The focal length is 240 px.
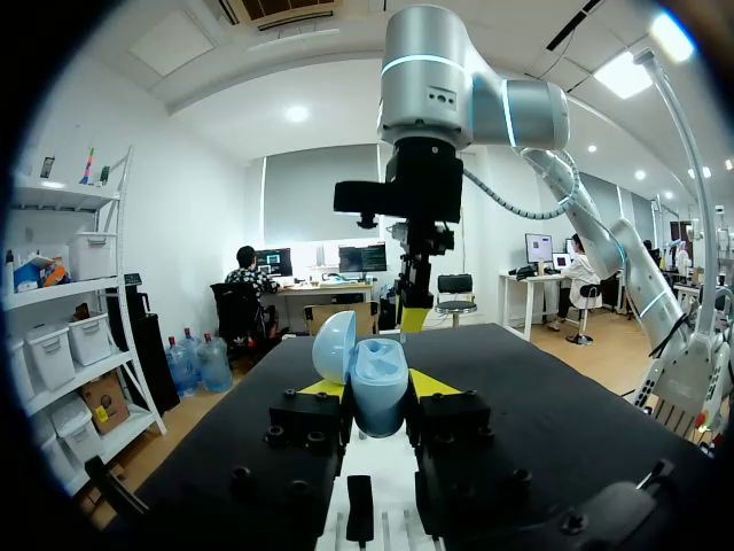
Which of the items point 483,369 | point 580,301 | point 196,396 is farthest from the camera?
point 580,301

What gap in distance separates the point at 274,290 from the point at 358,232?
1.252m

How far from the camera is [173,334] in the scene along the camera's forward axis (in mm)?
1510

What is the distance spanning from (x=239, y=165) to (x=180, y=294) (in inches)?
75.02

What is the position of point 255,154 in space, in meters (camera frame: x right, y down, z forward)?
(-1.652, -1.682, 2.615)

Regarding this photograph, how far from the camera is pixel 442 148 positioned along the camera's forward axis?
18.6cm

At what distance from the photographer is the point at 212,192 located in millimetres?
2116

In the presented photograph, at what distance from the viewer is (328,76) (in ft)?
4.649

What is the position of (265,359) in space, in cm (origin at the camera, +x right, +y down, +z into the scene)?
(-27.9, 19.7, 52.8)

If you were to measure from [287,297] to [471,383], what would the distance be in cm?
274.0

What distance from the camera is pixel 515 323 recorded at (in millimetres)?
2708

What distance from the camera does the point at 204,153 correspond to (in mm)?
1856

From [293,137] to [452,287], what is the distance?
8.068 feet

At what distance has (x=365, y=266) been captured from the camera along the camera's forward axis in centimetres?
275.1

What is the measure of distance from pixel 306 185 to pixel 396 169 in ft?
9.944

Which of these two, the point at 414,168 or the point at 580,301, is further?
the point at 580,301

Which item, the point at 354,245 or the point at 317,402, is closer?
the point at 317,402

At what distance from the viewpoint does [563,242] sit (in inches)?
108.49

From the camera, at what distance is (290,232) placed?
287.8 centimetres

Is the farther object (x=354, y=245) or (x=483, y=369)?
(x=354, y=245)

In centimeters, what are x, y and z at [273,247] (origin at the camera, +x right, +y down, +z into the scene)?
(-134.7, -42.0, 288.0)

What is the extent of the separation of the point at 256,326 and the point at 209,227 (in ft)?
4.079

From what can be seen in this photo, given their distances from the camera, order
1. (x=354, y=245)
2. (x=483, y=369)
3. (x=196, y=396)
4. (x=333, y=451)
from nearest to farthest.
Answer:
1. (x=333, y=451)
2. (x=483, y=369)
3. (x=196, y=396)
4. (x=354, y=245)
